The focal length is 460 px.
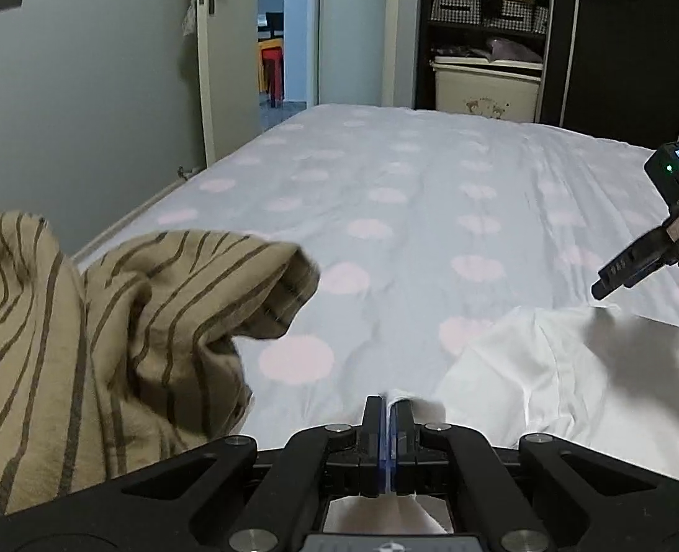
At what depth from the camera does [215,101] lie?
196.0cm

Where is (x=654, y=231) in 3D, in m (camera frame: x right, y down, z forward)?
(0.277, -0.043, 0.341)

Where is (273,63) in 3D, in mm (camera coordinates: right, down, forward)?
(-602, -1819, 3662)

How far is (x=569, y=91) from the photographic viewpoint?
2.08 metres

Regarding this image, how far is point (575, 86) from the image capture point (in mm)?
2061

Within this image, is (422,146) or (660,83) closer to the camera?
(422,146)

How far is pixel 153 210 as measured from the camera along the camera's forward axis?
2.695 ft

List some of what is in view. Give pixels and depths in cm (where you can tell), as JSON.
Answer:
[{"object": "bed", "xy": [419, 205], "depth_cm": 80.2}, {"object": "dark wardrobe", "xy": [637, 6], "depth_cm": 171.7}, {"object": "white garment", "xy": [606, 379], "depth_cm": 41.7}, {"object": "open door", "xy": [215, 18], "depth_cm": 176.9}, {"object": "brown striped garment", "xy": [47, 354]}]

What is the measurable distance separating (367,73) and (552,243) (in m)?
3.07

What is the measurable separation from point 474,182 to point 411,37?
167.4 centimetres

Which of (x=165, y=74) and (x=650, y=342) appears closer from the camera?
(x=650, y=342)

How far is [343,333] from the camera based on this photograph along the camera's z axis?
19.70 inches

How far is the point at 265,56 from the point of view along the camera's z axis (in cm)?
365.3

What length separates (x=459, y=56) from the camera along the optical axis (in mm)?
2317

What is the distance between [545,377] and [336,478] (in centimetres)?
36.4

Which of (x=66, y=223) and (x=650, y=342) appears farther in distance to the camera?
(x=66, y=223)

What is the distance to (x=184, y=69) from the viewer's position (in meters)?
1.92

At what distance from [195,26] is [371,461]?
6.814ft
